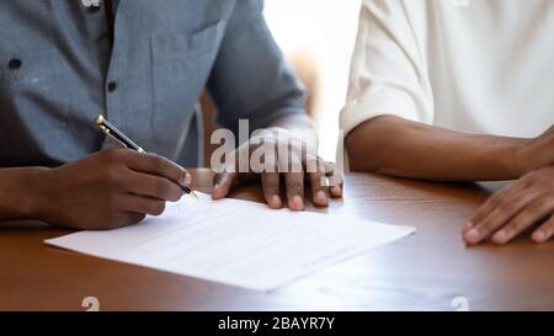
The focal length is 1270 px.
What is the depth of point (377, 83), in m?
1.608
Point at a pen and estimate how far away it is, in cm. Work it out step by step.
Pixel: (127, 142)
Opposite edges: (96, 118), (197, 196)
Size in the image = sqrt((197 - 96)^2 + (196 - 118)^2) = 128 px
Actual size ≈ 13.2 cm
Distance = focal length * actual size / size in the image = 1270 * 13.2 / 128 = 131.0 cm
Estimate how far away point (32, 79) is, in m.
1.586
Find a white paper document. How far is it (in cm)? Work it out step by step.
Pixel: (234, 241)
Opposite edges: (46, 241), (411, 230)
Size in the image = sqrt((411 - 46)^2 + (241 - 230)^2) = 365 px
Actual size ≈ 34.8 cm
Distance = focal length * actual size / size in the image = 1270 * 34.8 / 365 = 121.1 cm
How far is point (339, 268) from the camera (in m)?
1.130
